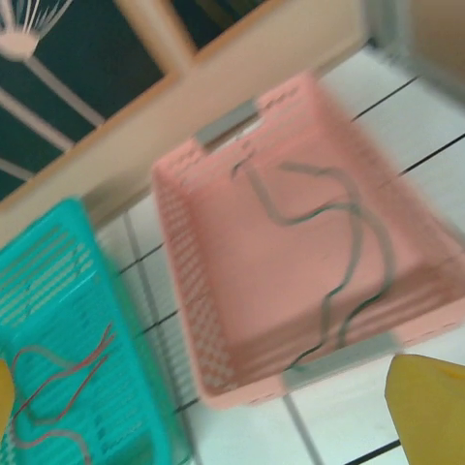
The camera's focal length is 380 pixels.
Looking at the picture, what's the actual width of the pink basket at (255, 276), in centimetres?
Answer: 20.8 cm
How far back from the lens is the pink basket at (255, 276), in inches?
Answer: 16.0 in
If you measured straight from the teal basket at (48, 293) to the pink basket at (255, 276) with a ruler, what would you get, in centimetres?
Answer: 29.6 cm
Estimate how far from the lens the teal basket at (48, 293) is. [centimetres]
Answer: 53.2 cm
